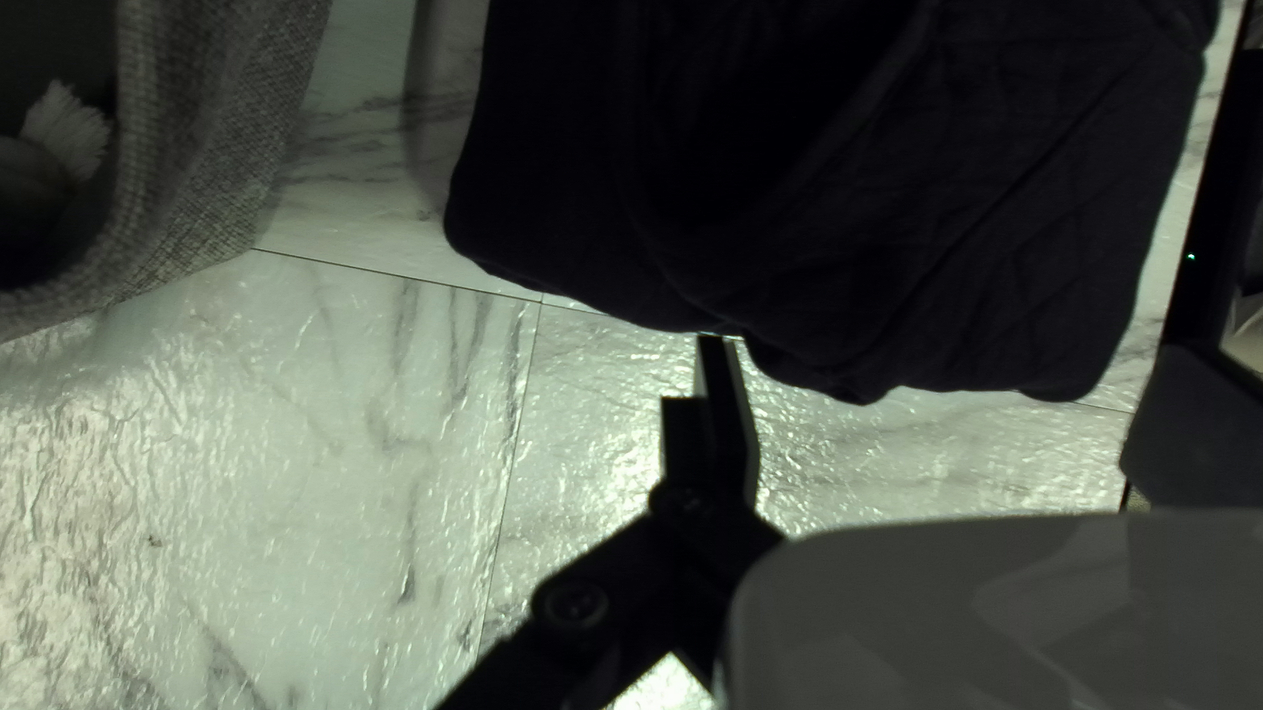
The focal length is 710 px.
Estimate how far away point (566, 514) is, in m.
0.271
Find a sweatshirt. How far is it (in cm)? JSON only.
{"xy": [841, 197], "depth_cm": 17.8}
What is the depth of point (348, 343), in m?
0.239
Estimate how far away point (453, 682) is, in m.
0.265
